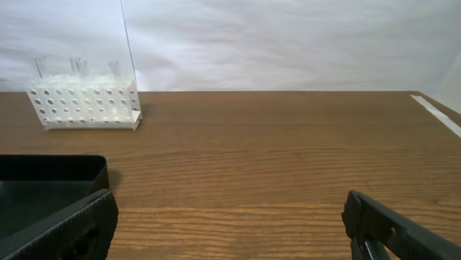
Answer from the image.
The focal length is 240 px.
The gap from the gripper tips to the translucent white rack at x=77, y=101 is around 0.43m.
